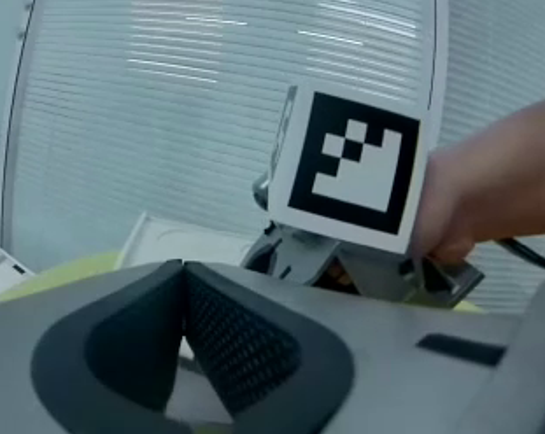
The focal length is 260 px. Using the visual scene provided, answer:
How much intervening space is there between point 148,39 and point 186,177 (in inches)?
14.02

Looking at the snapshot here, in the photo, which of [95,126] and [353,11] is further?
[95,126]

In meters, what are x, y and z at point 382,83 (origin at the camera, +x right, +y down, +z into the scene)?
(0.258, -0.272, 0.546)

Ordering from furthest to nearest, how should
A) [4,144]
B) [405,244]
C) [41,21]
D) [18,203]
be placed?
1. [18,203]
2. [4,144]
3. [41,21]
4. [405,244]

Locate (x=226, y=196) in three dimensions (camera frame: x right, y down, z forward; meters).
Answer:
(-0.102, -0.044, 0.609)

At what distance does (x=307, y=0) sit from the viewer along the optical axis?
1.563 ft

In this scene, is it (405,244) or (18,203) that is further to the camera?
(18,203)

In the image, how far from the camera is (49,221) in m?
0.63

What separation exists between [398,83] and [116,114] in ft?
2.20

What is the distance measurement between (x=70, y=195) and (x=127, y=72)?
387 millimetres

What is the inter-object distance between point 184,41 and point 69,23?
1.197ft

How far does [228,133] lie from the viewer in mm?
563

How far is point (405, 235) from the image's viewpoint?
0.404 ft

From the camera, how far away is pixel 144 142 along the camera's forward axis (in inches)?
22.00

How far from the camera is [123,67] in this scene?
19.39 inches

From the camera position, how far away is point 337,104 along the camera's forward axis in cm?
11.1

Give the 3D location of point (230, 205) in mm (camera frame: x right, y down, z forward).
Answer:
(-94, -24, 616)

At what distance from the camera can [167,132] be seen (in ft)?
1.82

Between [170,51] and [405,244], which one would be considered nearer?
[405,244]

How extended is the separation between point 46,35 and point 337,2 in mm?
796

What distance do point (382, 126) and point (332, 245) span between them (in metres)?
0.06

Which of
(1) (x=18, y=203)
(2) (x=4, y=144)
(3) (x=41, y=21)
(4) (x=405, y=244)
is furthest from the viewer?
(1) (x=18, y=203)

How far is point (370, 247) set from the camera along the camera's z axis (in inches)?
4.90
